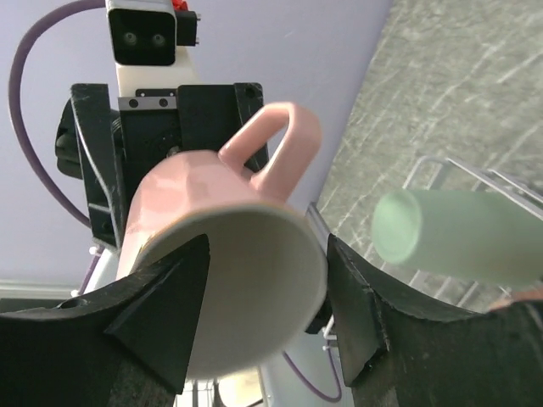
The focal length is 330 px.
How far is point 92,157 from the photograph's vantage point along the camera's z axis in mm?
190

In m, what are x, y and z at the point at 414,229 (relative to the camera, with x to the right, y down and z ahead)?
(0.100, 0.020, 0.243)

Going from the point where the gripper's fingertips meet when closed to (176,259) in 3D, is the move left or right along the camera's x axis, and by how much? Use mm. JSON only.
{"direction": "left", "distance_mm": 29}

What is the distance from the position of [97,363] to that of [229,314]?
0.323 ft

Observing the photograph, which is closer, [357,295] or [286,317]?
[357,295]

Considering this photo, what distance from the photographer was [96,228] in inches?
8.51

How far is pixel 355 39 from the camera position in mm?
644

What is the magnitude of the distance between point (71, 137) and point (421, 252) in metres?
0.290

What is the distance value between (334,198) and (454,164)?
0.431 m

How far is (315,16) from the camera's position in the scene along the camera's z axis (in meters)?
0.611

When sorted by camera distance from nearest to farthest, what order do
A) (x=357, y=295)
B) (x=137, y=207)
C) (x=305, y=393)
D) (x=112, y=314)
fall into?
(x=112, y=314) → (x=357, y=295) → (x=137, y=207) → (x=305, y=393)

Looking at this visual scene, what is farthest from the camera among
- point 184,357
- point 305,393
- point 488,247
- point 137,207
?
point 305,393

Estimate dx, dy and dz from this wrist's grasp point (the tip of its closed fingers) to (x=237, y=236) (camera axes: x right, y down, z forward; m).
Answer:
(-0.014, -0.001, 0.016)

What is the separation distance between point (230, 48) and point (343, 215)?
387mm

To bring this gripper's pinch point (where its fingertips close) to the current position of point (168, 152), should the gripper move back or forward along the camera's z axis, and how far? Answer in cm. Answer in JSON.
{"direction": "forward", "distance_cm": 9.3}

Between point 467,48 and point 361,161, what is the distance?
26.1 cm

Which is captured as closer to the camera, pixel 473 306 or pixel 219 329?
pixel 219 329

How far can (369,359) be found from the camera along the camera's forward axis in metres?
0.075

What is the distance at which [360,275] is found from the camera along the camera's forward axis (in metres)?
0.096

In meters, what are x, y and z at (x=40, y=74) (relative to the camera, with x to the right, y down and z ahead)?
(-0.405, -0.218, 0.563)

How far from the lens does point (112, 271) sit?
390 mm

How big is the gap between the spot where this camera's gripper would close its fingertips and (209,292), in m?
0.040

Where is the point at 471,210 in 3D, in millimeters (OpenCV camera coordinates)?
(148, 7, 253)

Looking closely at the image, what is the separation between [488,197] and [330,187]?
1.586 ft

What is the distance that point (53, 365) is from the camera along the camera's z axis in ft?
0.174

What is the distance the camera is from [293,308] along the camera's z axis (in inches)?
5.77

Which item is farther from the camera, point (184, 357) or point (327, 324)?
point (327, 324)
